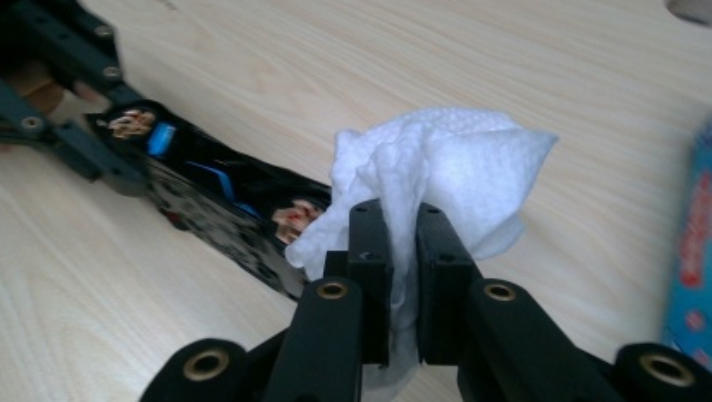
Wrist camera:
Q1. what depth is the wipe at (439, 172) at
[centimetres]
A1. It's roughly 10.4 cm from the lens.

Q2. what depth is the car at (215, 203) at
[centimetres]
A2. It's roughly 13.7 cm from the lens.

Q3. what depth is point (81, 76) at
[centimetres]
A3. It's roughly 17.7 cm from the lens.

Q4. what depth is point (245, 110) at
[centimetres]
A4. It's roughly 25.0 cm from the lens.

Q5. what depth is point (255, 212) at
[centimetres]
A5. It's roughly 12.5 cm from the lens.

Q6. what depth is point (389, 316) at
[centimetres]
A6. It's roughly 7.4 cm from the lens.

